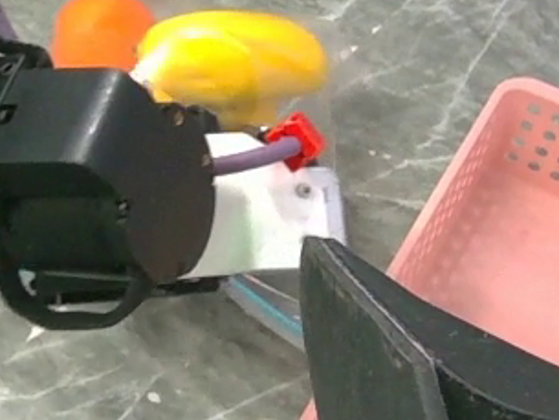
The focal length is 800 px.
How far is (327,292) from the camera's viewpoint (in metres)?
0.128

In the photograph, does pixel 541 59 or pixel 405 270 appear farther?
pixel 541 59

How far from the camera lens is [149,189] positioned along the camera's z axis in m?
0.235

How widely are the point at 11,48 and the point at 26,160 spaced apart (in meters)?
0.065

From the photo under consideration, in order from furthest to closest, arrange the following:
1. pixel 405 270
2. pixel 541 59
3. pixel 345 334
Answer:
pixel 541 59
pixel 405 270
pixel 345 334

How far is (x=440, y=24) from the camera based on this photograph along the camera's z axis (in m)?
0.636

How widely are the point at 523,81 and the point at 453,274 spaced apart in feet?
0.414

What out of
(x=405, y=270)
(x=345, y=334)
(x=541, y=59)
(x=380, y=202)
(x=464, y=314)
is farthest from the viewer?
(x=541, y=59)

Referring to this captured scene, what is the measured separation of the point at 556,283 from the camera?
0.527 metres

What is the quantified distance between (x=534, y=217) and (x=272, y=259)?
0.944ft

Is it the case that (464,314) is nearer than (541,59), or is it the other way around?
(464,314)

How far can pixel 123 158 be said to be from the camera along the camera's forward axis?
224 millimetres

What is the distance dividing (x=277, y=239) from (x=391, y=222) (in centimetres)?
24.5

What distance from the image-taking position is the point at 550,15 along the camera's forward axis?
64.4 cm

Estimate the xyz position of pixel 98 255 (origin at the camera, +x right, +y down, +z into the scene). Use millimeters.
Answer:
(-55, 14, 239)

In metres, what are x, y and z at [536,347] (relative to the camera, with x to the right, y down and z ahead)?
(0.149, 0.080, 0.506)

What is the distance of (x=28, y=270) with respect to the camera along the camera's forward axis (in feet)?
0.844

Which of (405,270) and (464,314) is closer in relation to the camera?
(405,270)

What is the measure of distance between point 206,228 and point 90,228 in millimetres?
46

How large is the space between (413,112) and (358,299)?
1.630ft

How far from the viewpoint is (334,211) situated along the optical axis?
0.334 meters

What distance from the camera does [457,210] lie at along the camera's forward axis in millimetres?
531

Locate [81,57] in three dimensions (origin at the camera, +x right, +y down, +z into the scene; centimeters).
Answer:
(-12.7, -9.8, 49.5)
